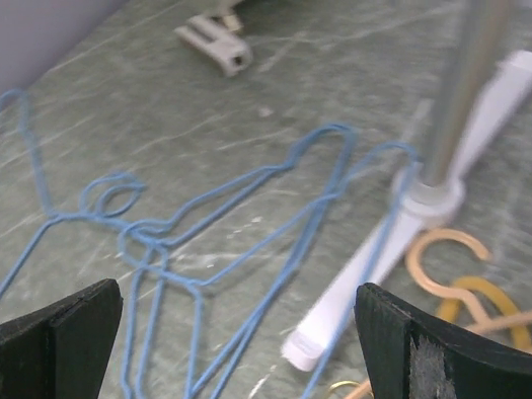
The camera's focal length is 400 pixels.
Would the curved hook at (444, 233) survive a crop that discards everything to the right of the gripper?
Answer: no
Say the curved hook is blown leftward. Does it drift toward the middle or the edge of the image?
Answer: the middle
